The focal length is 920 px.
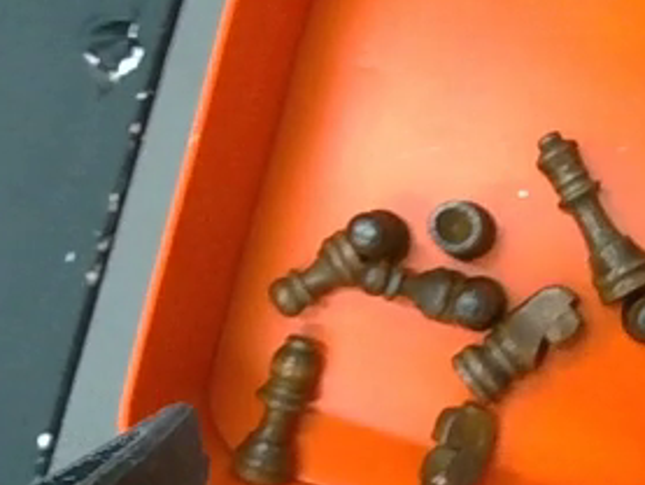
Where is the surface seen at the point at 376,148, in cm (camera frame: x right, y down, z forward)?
(1.6, -2.7, 26.5)

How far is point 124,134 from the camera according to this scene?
0.939 ft

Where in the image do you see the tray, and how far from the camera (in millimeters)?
(210, 180), 234 millimeters

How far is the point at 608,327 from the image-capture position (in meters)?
0.246

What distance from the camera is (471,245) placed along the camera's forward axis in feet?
0.801

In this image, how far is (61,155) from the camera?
290 mm

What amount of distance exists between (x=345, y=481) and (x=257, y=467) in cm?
2.7

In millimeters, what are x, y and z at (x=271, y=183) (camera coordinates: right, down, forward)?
(-14, -17, 273)

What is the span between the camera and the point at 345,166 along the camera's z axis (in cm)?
26.7

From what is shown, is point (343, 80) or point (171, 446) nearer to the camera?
point (171, 446)

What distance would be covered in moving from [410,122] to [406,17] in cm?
3.0

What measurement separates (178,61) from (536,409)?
147mm

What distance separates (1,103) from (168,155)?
0.178ft

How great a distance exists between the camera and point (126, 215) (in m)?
0.287

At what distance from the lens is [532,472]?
25.0 cm

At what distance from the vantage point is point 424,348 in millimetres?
259

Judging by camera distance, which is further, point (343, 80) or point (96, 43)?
point (96, 43)

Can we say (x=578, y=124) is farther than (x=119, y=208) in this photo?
No
